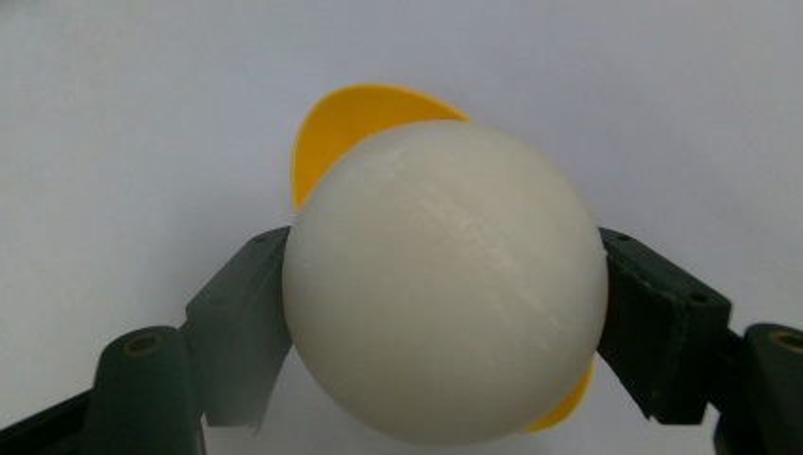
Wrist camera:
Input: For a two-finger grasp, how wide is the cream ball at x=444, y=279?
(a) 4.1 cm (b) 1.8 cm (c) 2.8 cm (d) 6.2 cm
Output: (d) 6.2 cm
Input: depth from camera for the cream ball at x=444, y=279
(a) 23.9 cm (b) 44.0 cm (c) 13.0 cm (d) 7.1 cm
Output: (d) 7.1 cm
